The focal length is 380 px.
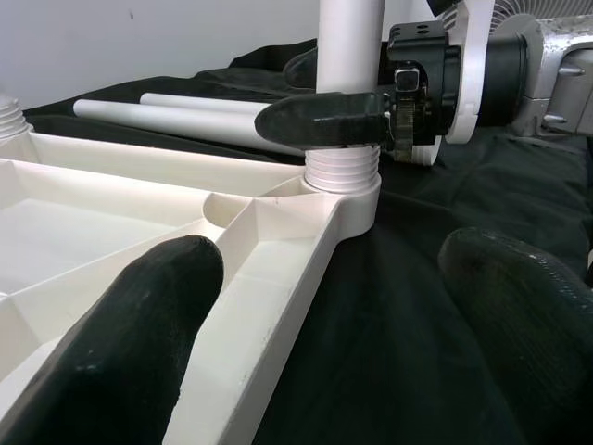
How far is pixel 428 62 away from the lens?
7.23 inches

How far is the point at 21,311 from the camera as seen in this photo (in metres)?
0.168

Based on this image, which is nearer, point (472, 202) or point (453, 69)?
point (453, 69)

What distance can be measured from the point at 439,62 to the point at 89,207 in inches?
10.46

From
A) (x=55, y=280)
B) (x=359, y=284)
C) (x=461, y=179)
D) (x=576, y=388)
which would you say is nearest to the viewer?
(x=576, y=388)

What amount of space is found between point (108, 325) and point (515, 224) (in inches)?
12.27

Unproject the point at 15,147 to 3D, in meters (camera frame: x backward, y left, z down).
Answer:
(-0.297, 0.226, -0.058)

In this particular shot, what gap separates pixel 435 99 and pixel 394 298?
0.116 meters

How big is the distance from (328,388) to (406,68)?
0.161 metres

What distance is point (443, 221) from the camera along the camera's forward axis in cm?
29.5

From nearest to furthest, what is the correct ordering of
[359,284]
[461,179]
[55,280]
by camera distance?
[55,280] → [359,284] → [461,179]

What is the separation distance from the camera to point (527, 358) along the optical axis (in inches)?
2.68

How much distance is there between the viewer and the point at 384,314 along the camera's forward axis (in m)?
0.219

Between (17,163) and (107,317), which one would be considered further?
(17,163)

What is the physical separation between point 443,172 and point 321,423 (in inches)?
11.05

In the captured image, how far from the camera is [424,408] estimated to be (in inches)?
6.74

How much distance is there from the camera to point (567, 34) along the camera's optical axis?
0.165 metres

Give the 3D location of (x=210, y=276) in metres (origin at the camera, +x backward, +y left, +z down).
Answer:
(-0.089, 0.021, 0.013)

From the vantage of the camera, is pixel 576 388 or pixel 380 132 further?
pixel 380 132

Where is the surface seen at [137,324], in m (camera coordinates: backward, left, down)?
(-0.061, 0.027, 0.017)

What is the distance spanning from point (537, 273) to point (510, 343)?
0.015 metres

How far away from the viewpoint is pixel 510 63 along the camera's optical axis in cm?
17.7

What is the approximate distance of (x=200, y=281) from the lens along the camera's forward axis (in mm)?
83
